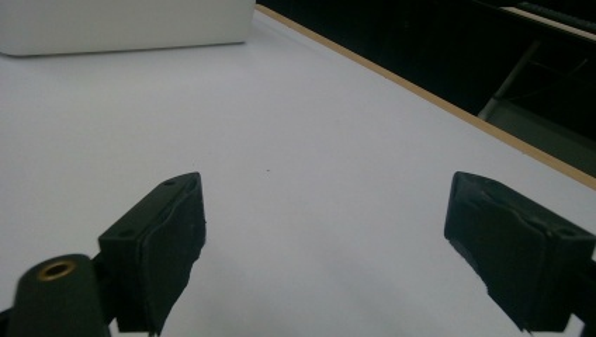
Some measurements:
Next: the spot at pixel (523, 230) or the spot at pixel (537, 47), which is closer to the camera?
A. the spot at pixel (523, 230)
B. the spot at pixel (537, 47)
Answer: A
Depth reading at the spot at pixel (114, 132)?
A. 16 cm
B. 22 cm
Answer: B
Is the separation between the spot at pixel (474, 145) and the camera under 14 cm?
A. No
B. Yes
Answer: A
